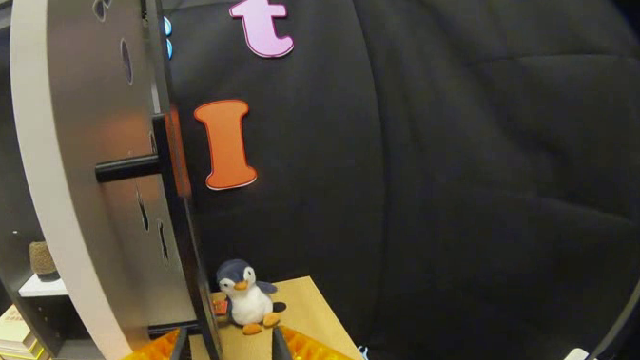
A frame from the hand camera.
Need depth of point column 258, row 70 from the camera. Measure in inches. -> 35.3 in from the camera.
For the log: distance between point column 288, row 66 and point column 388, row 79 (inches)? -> 13.0 in
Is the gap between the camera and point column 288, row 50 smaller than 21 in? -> nope
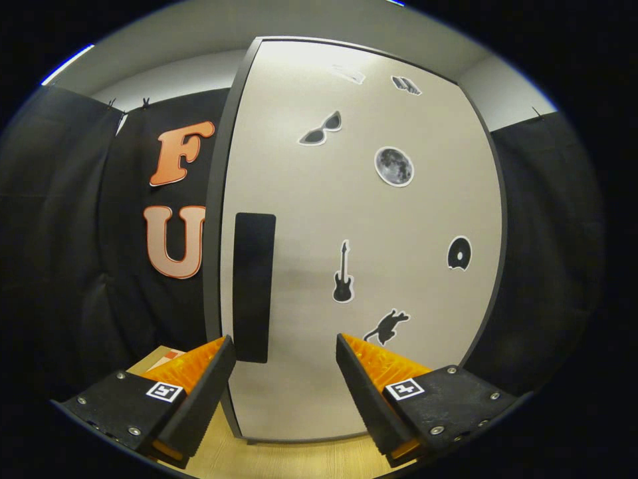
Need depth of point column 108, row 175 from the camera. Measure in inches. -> 24.2 in from the camera.
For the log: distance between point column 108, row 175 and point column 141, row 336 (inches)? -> 34.7 in
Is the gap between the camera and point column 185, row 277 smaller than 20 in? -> nope
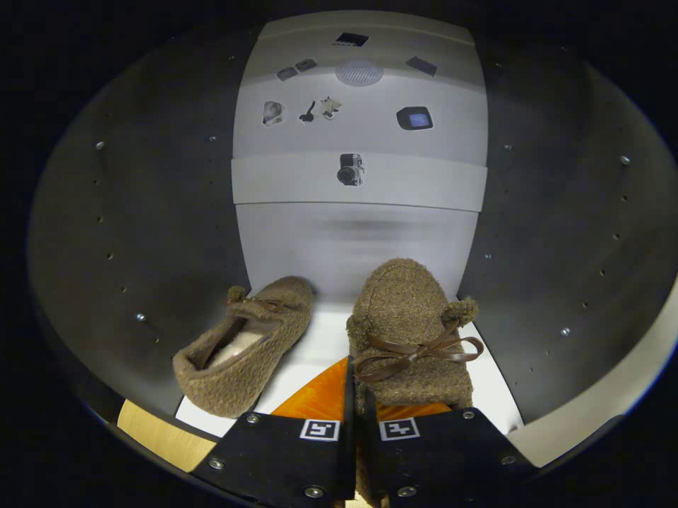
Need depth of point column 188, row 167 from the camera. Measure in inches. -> 7.4 in from the camera.
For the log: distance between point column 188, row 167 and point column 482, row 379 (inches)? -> 15.6 in
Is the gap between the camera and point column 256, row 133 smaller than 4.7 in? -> nope
